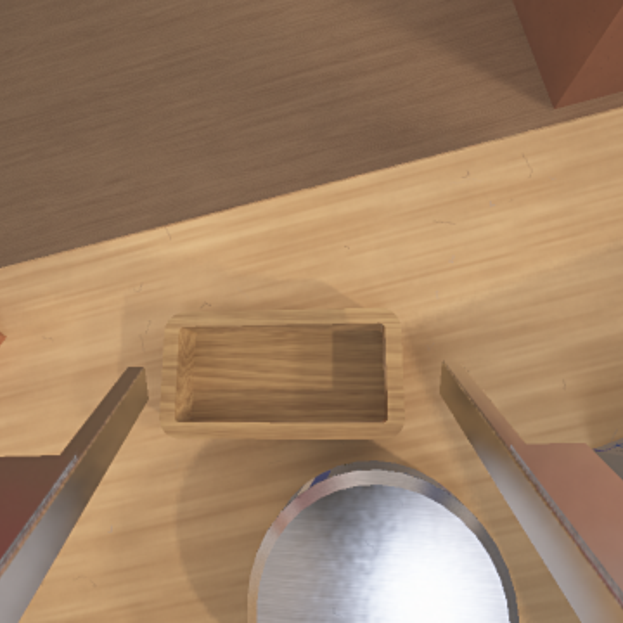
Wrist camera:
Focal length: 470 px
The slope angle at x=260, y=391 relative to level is 0 deg.
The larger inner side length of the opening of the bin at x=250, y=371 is 7.8 cm.
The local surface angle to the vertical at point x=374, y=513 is 90 deg.
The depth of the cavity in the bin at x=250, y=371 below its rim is 1.9 cm.
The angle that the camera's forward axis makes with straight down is 12 deg.
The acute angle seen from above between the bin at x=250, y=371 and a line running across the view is 0 deg.
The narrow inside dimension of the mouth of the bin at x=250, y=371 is 3.6 cm.
